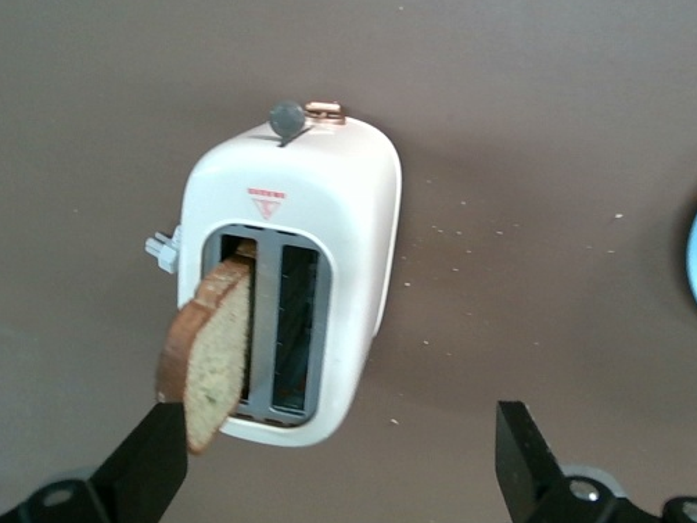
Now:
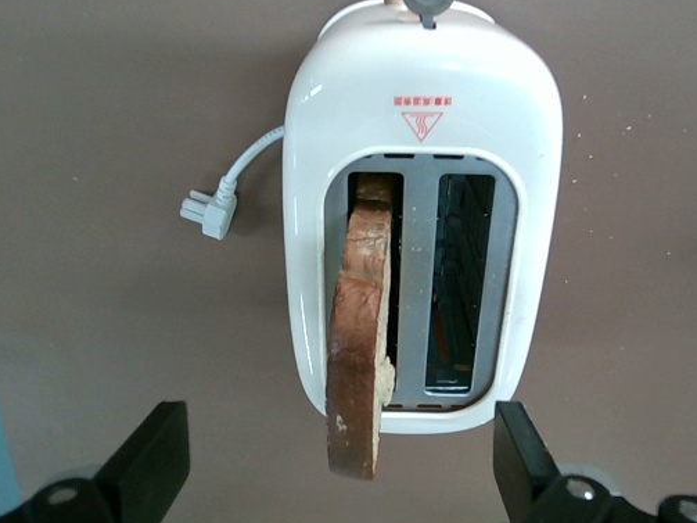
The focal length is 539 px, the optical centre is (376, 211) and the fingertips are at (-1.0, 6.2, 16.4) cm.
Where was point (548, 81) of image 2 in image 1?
[374, 190]
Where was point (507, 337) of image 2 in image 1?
[327, 373]
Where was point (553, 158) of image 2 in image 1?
[357, 245]
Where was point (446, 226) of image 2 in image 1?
[302, 284]
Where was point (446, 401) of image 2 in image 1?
[285, 419]
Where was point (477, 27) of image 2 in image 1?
[320, 148]
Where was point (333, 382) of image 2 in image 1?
[161, 368]
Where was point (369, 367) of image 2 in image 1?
[183, 362]
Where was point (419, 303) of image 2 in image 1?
[266, 336]
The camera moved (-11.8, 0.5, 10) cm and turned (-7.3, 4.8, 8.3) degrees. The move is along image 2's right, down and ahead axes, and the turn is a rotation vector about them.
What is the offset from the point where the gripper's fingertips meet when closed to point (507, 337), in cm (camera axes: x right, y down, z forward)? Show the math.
In image 1: (327, 373)
Lens distortion: small
Corrected for the turn = (327, 373) rotated by (7.3, -4.8, -8.3) degrees = (302, 310)
Parallax in x = 302 - 507 = -205 px
Pixels from centre = 302 - 376 = -74 px
Depth = (focal length * move right - pixels from centre * move ahead) / parallax = (539 * (-11.8) - (-74) * 10) / (-205) = (-6360.2 - (-740)) / (-205) = -5620.2 / (-205) = 27.4 cm
Right of the camera = (x - centre x) * depth / focal length = (507 - 376) * 27.4 / 539 = 6.7 cm
Down from the camera = (y - centre y) * depth / focal length = (337 - 211) * 27.4 / 539 = 6.4 cm
Offset = (right, down, depth) - fingertips = (6.7, 6.4, 27.4) - (-1.0, 6.2, 16.4) = (7.7, 0.2, 11.0) cm
Between the fingers? no
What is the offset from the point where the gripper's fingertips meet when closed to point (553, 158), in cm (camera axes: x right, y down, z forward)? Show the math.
In image 1: (357, 245)
Lens distortion: small
Corrected for the turn = (357, 245) rotated by (7.3, -4.8, -8.3) degrees = (312, 182)
Parallax in x = 312 - 553 = -241 px
Pixels from centre = 312 - 376 = -64 px
Depth = (focal length * move right - pixels from centre * move ahead) / parallax = (539 * (-11.8) - (-64) * 10) / (-241) = (-6360.2 - (-640)) / (-241) = -5720.2 / (-241) = 23.7 cm
Right of the camera = (x - centre x) * depth / focal length = (553 - 376) * 23.7 / 539 = 7.8 cm
Down from the camera = (y - centre y) * depth / focal length = (158 - 211) * 23.7 / 539 = -2.3 cm
Offset = (right, down, depth) - fingertips = (7.8, -2.3, 23.7) - (-1.0, 6.2, 16.4) = (8.8, -8.5, 7.3) cm
Between the fingers? no
